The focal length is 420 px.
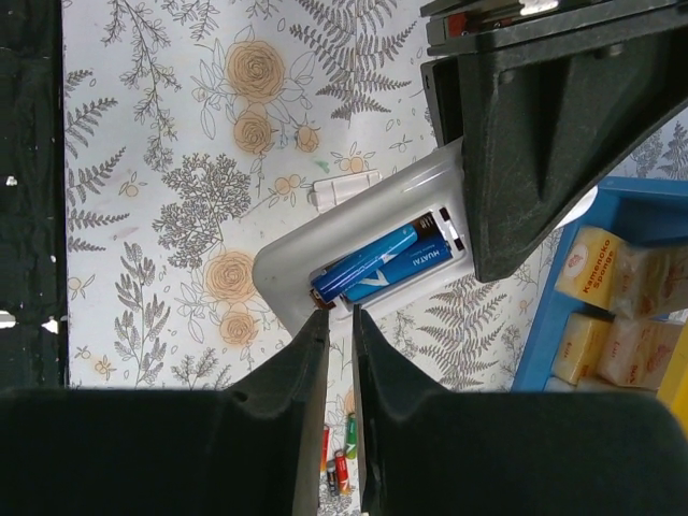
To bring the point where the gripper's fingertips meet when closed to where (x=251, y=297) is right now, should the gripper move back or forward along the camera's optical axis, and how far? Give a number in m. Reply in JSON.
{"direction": "forward", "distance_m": 0.176}

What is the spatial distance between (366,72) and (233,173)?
0.124 m

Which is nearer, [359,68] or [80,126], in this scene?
[80,126]

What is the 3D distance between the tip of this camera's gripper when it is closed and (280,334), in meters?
0.203

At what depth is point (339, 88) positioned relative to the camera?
0.311 m

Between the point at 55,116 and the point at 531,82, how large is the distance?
27.1 cm

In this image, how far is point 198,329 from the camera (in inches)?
12.49

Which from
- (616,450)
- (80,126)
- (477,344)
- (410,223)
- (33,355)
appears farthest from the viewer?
(477,344)

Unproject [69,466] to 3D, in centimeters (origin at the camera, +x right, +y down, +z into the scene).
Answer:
(-2.0, 1.5, 3.0)

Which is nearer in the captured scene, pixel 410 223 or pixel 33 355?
pixel 410 223

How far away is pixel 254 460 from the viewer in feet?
0.171

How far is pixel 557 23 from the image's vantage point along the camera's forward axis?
0.101 meters

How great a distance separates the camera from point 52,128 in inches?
10.12

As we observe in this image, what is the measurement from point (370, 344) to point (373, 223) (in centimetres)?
6.0

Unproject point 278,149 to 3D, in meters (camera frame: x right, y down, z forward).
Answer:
(-0.047, -0.082, 0.306)

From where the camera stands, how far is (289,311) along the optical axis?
6.49 inches

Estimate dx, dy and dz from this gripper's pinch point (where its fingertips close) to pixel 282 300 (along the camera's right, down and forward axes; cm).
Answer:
(-2.3, -0.5, 1.5)

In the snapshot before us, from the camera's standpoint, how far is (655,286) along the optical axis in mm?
387

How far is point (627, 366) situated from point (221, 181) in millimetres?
410

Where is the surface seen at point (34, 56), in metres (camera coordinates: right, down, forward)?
(-0.182, -0.121, 0.246)

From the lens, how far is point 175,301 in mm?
306

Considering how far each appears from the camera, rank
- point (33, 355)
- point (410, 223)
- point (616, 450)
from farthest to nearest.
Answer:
point (33, 355)
point (410, 223)
point (616, 450)

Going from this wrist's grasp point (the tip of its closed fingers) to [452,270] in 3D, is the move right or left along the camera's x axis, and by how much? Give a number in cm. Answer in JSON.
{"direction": "right", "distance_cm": 4.2}

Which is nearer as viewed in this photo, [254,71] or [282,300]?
[282,300]

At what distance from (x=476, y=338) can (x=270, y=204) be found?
9.57 inches

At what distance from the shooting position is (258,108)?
0.966 ft

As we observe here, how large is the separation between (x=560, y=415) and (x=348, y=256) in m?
0.128
